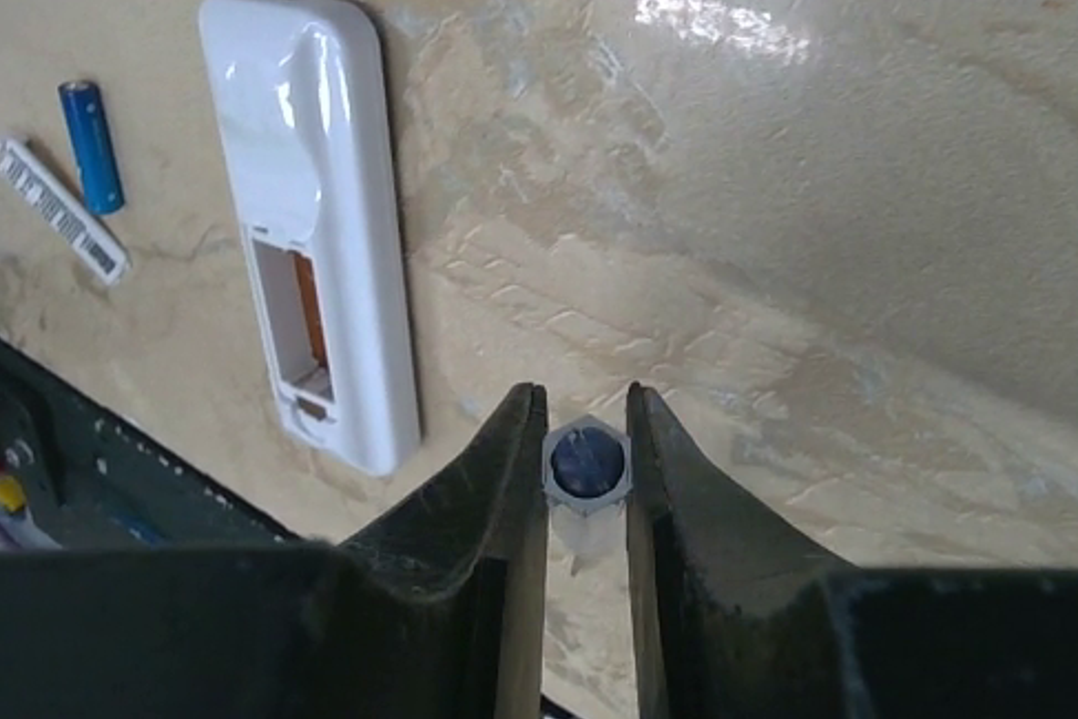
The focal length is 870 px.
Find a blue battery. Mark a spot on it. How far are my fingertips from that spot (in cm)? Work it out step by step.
Where the fingertips would meet: pixel (589, 403), depth ≈ 14.9 cm
Blue battery: pixel (80, 96), depth ≈ 26.2 cm
Forward = object depth - fingertip depth = 26.2 - 14.9 = 11.3 cm
Right of the fingertips ≈ -15.6 cm
Down from the fingertips ≈ -8.0 cm
Total distance = sqrt(forward^2 + right^2 + down^2) = sqrt(11.3^2 + (-15.6)^2 + (-8.0)^2) = 20.9 cm
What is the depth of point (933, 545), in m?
0.180
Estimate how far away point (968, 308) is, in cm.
15.4
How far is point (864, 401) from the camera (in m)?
0.174
